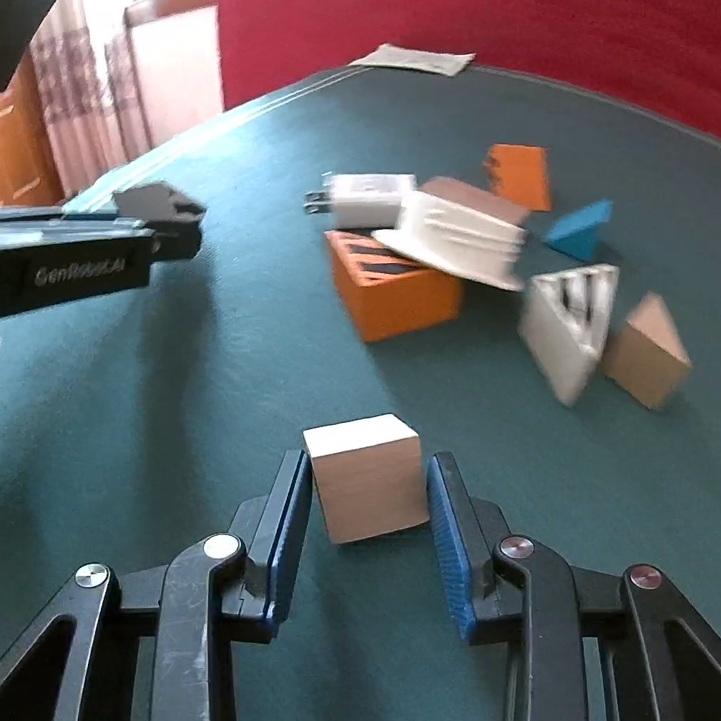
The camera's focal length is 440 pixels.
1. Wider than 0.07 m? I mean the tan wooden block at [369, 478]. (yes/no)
no
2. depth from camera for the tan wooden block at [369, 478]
About 11.4 cm.
